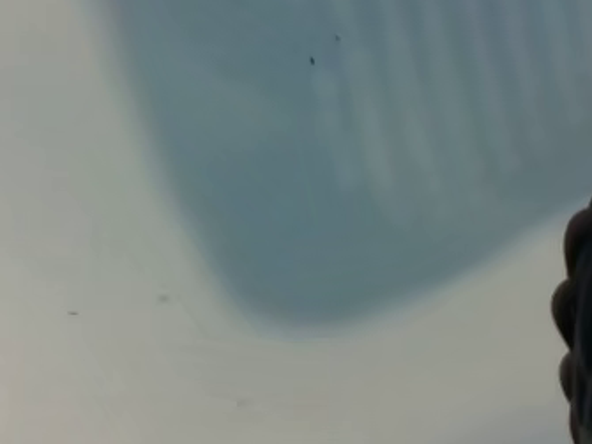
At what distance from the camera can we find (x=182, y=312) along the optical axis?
171 millimetres

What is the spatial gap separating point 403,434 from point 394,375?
0.014 metres

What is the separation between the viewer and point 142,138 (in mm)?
159

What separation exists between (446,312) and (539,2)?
65 mm

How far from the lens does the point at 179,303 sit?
0.171 meters

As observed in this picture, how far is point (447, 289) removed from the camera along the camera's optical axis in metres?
0.189

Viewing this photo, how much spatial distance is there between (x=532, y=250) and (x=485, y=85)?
39mm

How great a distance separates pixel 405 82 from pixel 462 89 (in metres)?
0.012

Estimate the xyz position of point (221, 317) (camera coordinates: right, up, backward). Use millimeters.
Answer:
(-14, -18, -173)

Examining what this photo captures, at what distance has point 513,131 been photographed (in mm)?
184

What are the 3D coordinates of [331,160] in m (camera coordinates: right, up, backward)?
(0.007, 0.012, -0.171)

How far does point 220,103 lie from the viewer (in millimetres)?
160

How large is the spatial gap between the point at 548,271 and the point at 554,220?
1.2cm

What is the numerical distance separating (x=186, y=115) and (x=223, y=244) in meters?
0.026

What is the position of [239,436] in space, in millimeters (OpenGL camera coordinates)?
(-11, -41, -180)

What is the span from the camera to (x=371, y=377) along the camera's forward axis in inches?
7.38

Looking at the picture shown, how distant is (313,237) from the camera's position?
0.175m

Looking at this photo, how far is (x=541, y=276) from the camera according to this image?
0.198 m
